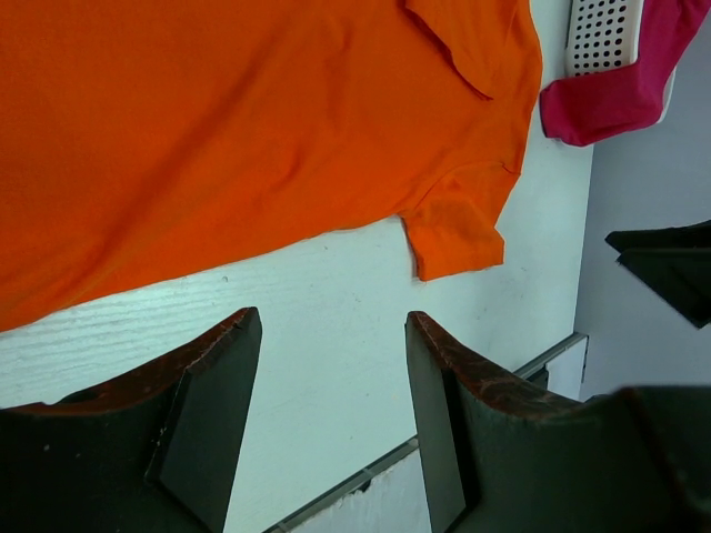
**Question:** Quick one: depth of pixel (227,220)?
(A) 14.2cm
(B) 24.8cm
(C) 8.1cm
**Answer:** B

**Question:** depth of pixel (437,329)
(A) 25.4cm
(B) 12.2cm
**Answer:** B

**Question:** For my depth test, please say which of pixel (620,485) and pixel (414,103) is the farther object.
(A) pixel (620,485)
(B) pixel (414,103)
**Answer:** B

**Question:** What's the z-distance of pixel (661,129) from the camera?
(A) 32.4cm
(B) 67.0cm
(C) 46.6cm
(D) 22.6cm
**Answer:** B

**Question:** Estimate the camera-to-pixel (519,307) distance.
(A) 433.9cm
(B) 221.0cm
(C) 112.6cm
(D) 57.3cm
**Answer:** D

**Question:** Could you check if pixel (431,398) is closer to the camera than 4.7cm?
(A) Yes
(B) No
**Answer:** B

